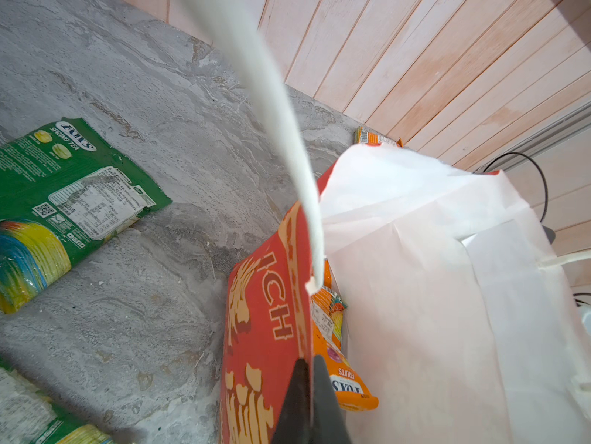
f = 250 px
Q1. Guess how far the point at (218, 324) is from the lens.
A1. 11.7 inches.

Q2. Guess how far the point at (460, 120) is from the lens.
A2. 23.2 inches.

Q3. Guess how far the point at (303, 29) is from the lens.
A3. 17.5 inches.

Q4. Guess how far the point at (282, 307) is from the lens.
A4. 4.8 inches.

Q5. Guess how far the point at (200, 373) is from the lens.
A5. 10.7 inches.

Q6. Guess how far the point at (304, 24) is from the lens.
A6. 17.2 inches.

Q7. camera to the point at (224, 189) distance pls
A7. 14.5 inches.

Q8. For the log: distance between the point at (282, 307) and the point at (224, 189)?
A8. 10.9 inches.

